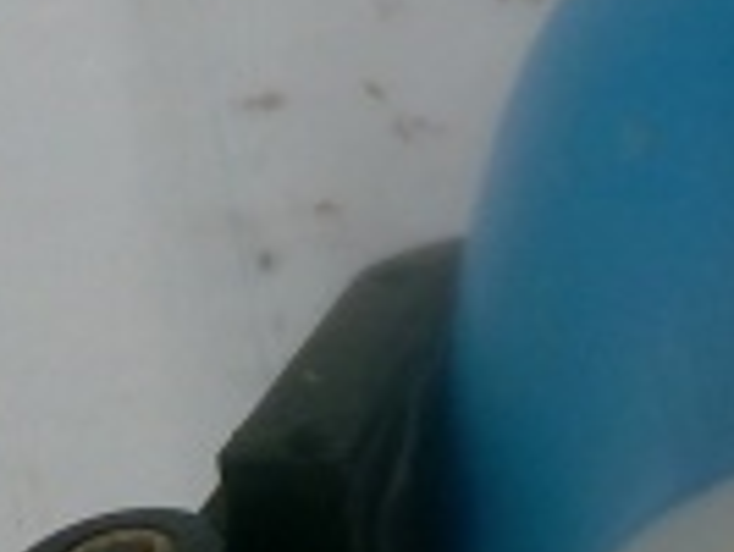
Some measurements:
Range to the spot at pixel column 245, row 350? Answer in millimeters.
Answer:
261 mm
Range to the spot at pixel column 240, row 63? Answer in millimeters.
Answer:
250 mm
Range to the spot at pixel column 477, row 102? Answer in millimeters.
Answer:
235 mm
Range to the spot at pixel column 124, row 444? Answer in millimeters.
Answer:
275 mm
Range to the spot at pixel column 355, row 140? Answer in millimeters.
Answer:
245 mm
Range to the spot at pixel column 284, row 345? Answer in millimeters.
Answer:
258 mm
